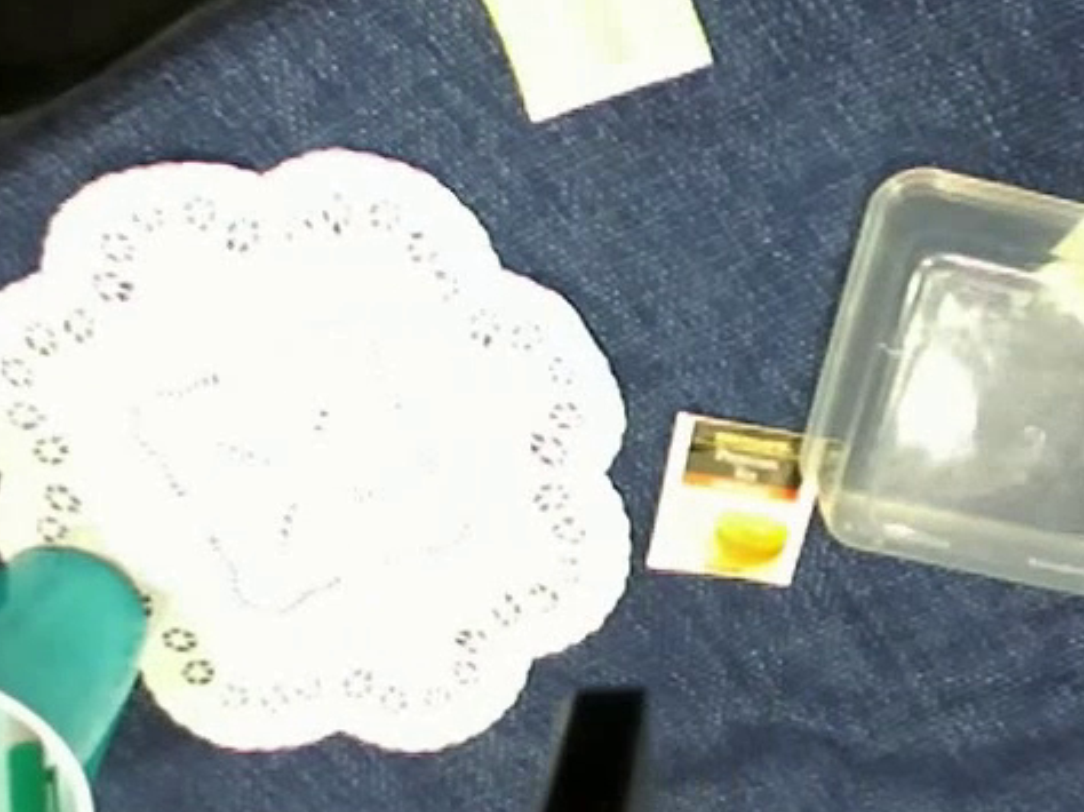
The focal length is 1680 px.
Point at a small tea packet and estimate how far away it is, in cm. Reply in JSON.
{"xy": [732, 502], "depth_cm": 65.1}
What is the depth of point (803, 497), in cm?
65.1
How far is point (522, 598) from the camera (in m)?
0.666
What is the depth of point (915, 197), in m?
0.595
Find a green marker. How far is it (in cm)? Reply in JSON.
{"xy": [33, 803], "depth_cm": 59.9}
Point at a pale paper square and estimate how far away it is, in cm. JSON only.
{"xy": [591, 8], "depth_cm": 56.6}
